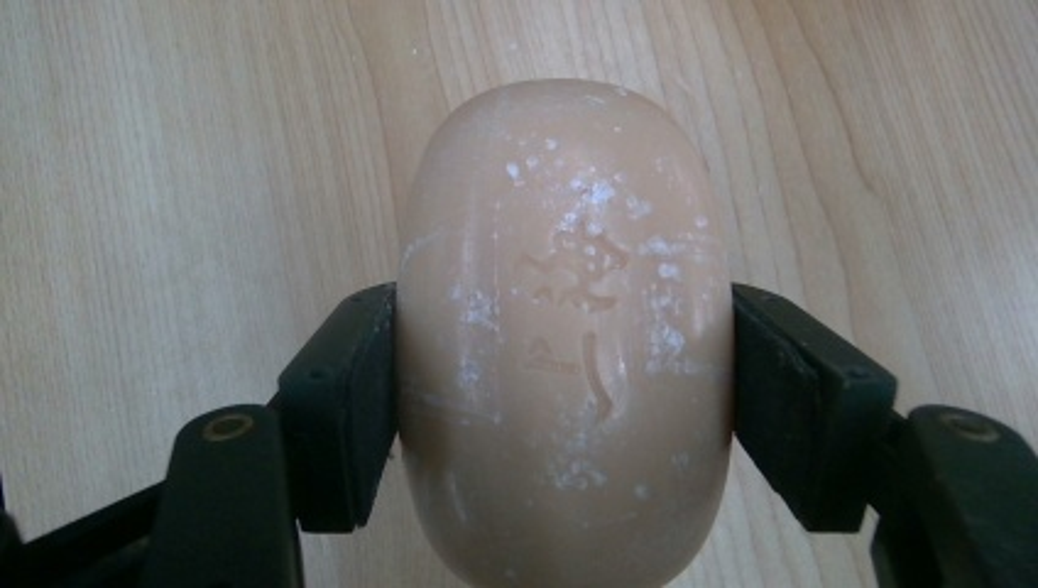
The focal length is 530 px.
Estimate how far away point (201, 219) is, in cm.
15.1
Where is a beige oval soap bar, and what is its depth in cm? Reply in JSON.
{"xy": [564, 312], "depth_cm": 7.6}
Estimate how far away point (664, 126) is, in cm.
8.9
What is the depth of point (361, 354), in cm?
7.3
